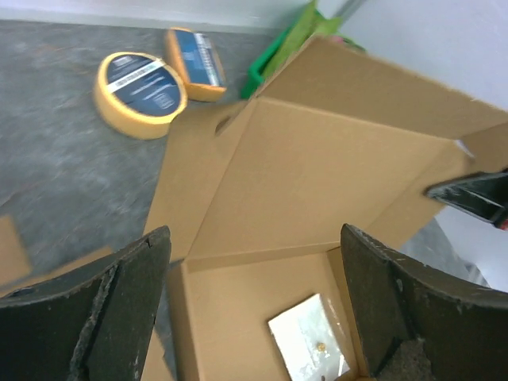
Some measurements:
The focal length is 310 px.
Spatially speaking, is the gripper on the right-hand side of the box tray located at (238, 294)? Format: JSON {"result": true}
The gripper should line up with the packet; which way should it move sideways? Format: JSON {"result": "right"}
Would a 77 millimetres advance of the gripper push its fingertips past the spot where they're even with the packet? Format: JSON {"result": true}
